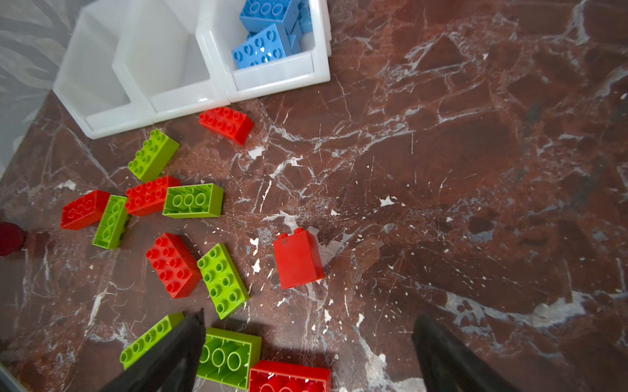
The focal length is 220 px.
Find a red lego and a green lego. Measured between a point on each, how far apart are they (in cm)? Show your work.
Red lego: at (173, 262), depth ≈ 23.4 cm
Green lego: at (151, 159), depth ≈ 28.9 cm
Gap in the image plane ≈ 12.6 cm
Depth gap = 28.9 - 23.4 = 5.5 cm
Distance = √(gap in the image plane² + depth gap²) = √(12.6² + 5.5²) = 13.7 cm
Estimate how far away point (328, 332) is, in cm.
19.2
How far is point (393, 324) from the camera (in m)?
0.180
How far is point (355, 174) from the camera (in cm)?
22.3
